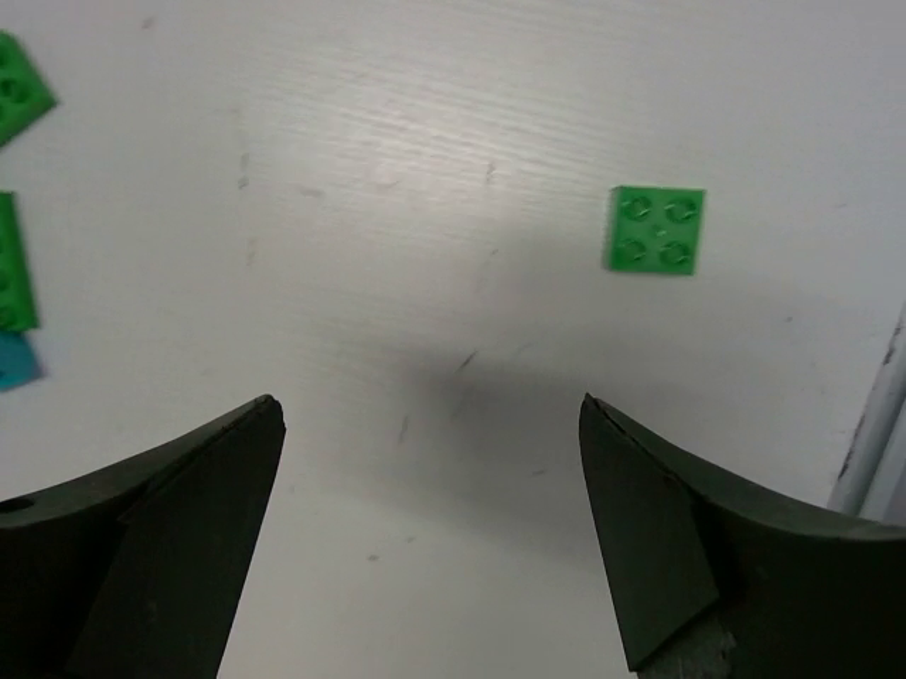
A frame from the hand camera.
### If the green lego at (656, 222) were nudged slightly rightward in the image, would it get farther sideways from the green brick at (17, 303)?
yes

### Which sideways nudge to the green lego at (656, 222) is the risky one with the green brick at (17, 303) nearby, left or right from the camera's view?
left

